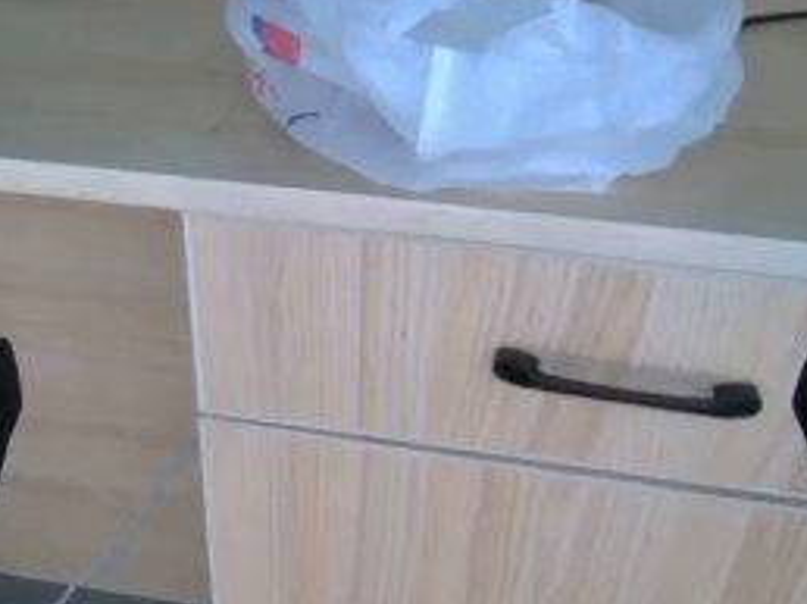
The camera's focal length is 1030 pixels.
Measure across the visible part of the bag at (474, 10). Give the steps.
Physical size ≈ 21.9 cm
Edges: (229, 10), (739, 10)
Size in pixels = 739 − 229 = 510 px
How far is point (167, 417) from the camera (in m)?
1.108
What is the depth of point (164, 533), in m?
1.234
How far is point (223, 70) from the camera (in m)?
0.531
